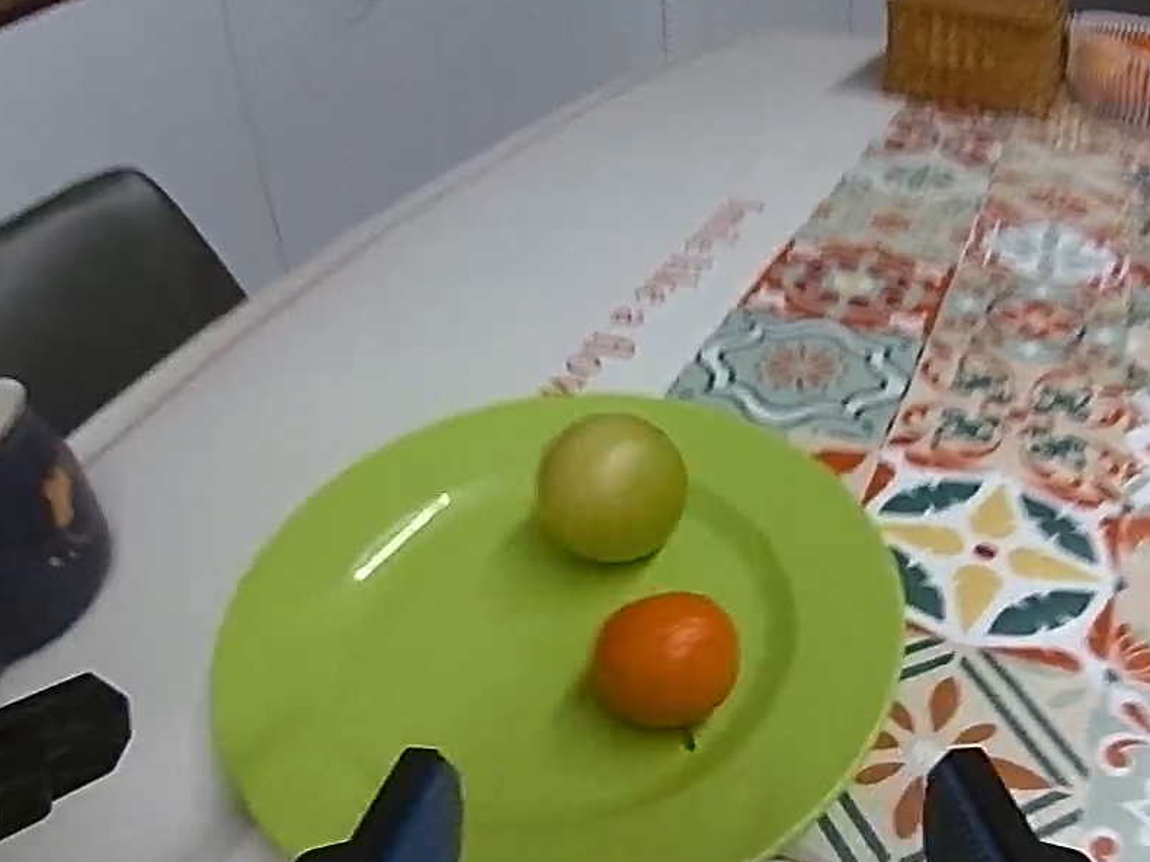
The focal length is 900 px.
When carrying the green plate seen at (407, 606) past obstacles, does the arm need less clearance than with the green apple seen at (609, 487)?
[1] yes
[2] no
[2] no

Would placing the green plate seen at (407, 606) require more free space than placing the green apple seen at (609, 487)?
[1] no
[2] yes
[2] yes

